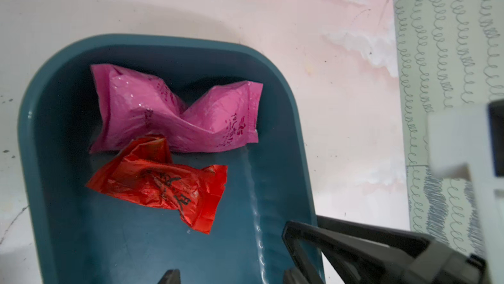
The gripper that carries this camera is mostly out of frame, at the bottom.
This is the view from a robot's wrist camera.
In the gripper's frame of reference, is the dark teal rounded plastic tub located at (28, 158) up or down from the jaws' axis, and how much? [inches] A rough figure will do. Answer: up: 2in
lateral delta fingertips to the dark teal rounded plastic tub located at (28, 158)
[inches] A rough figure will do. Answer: left: 4in
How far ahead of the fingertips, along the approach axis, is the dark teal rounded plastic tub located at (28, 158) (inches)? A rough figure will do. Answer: 1in
